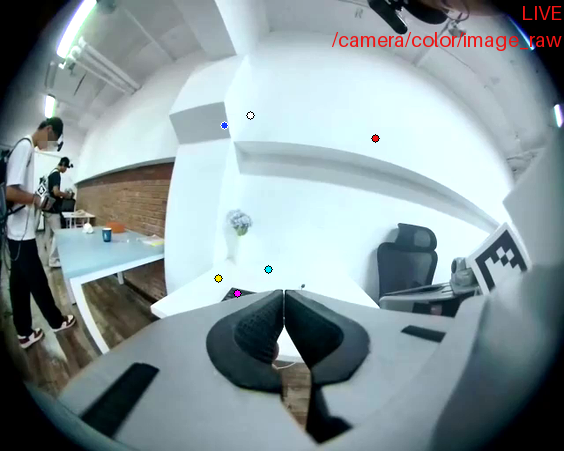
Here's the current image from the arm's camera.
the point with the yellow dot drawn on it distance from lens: 55.1 cm
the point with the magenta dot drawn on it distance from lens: 43.6 cm
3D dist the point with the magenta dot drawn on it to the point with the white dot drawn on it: 92.8 cm
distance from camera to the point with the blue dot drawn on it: 58.3 cm
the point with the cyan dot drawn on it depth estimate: 77.0 cm
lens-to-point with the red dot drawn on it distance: 61.5 cm
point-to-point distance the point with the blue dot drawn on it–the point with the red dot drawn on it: 86.7 cm
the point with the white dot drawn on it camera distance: 65.3 cm
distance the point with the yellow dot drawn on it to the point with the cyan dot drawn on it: 30.4 cm
